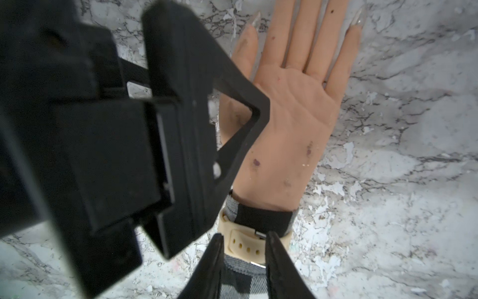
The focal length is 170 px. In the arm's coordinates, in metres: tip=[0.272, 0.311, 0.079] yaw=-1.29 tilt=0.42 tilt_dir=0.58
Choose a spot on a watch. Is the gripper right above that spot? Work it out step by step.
Watch: pixel (243, 247)
Spot straight below the gripper: (250, 198)
Offset right in the picture ≈ 0.000 m
Offset up in the picture ≈ -0.008 m
Picture right, in the arm's axes = (cos(yaw), sin(yaw)) = (cos(-1.29), sin(-1.29)) = (0.277, -0.961)
Picture up, in the arm's axes = (-sin(yaw), cos(yaw)) = (0.961, 0.277)
Move = offset right × picture right + offset up × picture up = 0.000 × (0.277, -0.961) + (-0.008) × (0.961, 0.277) = (-0.008, -0.002) m
New position = tip + move = (0.272, 0.311) + (-0.008, -0.002) = (0.264, 0.309) m
Distance to move = √((-0.008)² + (-0.002)²) = 0.008 m
Lined up (within 0.02 m)? 0.008 < 0.02, so yes
